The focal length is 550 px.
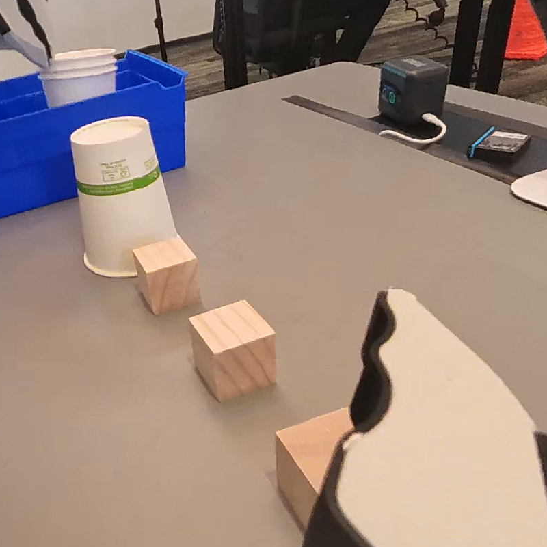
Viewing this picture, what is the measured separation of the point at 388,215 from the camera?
519 millimetres

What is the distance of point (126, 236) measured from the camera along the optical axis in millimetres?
433

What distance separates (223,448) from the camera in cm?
29.4

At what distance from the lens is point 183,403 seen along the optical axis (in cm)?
32.3

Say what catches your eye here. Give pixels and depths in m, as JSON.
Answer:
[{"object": "smooth grey bench", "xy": [376, 248], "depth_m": 0.471}, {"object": "upturned paper cup", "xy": [119, 206], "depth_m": 0.421}]
